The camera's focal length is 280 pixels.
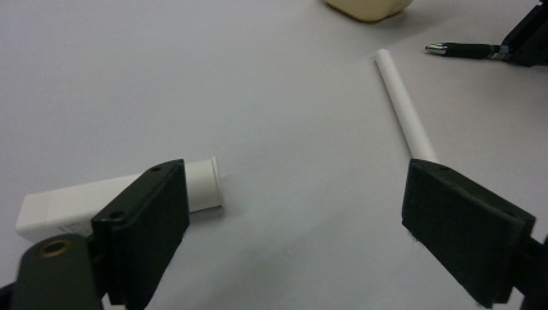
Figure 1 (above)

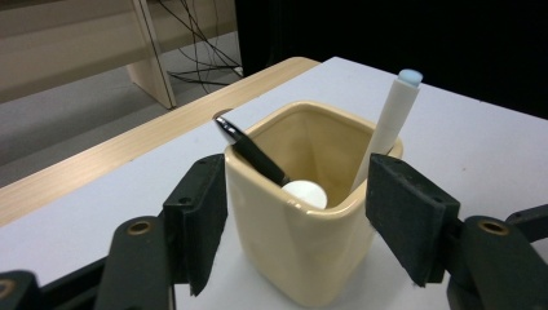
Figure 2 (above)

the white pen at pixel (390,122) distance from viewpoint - 14 centimeters
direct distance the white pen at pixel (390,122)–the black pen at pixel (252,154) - 8 centimeters
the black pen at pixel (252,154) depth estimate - 16 centimeters
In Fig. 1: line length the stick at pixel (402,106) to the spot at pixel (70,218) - 21 centimeters
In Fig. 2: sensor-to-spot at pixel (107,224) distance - 26 centimeters
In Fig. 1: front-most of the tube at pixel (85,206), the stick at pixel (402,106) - the tube
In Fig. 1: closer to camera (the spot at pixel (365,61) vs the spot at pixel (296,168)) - the spot at pixel (296,168)
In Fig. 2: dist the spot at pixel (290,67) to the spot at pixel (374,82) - 18 centimeters
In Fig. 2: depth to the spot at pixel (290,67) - 57 centimeters
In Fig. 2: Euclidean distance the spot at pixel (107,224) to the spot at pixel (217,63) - 208 centimeters
